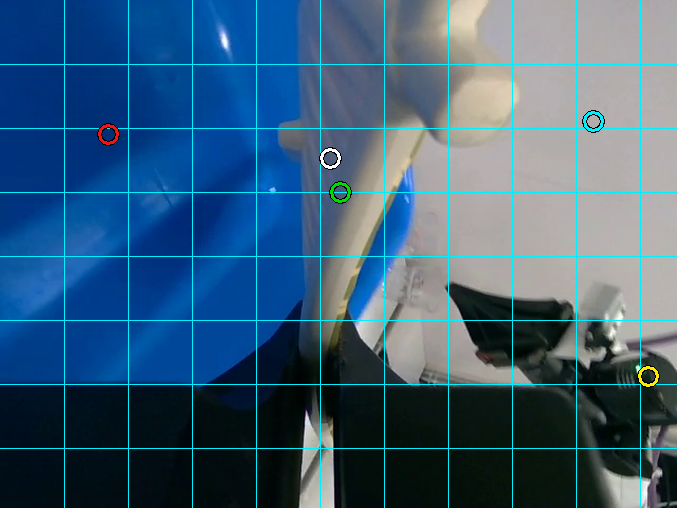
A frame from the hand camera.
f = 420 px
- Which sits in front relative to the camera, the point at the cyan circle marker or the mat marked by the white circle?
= mat marked by the white circle
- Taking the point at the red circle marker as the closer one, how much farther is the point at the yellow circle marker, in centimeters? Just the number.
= 9.4
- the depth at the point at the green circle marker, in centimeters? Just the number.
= 7.6
